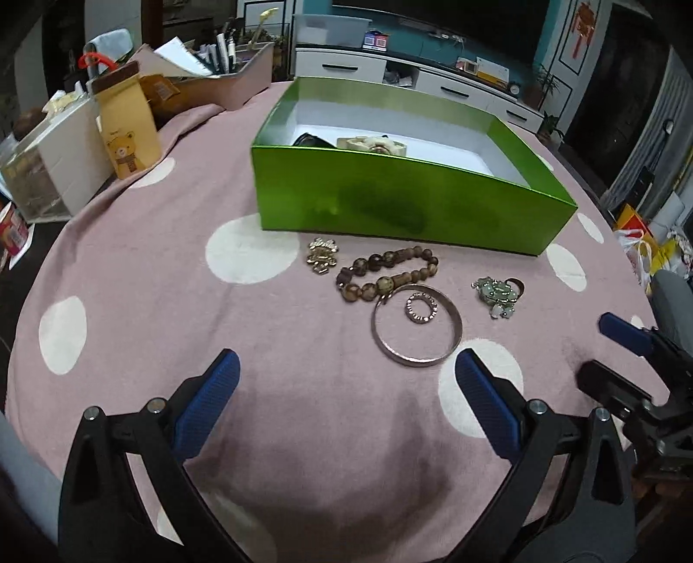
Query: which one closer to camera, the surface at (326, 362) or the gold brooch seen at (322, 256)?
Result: The closer one is the surface at (326, 362).
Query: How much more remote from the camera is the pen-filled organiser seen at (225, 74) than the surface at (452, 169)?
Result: By about 5.4 inches.
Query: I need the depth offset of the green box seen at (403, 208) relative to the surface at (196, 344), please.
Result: My estimate is 1.7 inches.
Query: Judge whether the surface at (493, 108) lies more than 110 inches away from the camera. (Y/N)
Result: N.
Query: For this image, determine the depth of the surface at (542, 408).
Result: Approximately 2.4 inches.
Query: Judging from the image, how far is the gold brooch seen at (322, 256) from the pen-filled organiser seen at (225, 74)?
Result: Estimated: 14.1 inches.
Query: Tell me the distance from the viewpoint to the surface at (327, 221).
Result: About 7.6 inches from the camera.
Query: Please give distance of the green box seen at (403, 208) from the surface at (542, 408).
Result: About 6.1 inches, straight-line.
